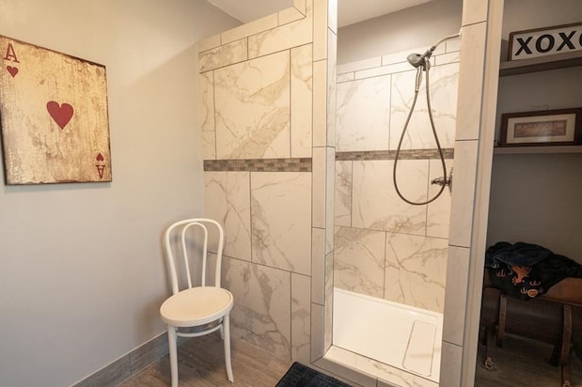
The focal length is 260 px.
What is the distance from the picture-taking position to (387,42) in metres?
2.17

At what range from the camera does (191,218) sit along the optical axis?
1940 mm

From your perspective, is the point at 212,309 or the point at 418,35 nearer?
the point at 212,309

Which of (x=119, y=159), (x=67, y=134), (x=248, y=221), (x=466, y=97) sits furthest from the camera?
(x=248, y=221)

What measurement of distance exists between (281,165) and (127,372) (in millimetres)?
1575

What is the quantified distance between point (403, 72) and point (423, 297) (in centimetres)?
179

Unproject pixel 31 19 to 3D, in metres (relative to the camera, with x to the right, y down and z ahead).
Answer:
(-1.17, -0.78, 1.16)

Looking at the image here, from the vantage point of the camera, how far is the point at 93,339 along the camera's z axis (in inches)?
56.5

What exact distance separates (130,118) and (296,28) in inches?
43.4

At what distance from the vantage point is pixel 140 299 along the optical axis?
1.66 m

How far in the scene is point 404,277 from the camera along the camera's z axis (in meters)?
2.19

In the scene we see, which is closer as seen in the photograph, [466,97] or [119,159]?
[466,97]

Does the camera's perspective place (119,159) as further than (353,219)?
No

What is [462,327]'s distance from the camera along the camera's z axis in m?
1.18

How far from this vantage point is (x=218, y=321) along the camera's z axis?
6.16 feet

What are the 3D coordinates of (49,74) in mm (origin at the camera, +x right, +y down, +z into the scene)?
(-1128, -554, 1207)

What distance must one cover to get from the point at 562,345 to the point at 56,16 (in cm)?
318

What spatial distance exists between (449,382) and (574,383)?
95cm

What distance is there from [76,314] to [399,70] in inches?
105

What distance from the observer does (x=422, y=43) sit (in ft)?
6.69

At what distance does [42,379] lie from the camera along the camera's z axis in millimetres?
1253

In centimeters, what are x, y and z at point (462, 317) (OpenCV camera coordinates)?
(76, 56, 118)

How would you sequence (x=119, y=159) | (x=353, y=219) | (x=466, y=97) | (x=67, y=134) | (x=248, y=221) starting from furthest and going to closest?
(x=353, y=219) → (x=248, y=221) → (x=119, y=159) → (x=67, y=134) → (x=466, y=97)
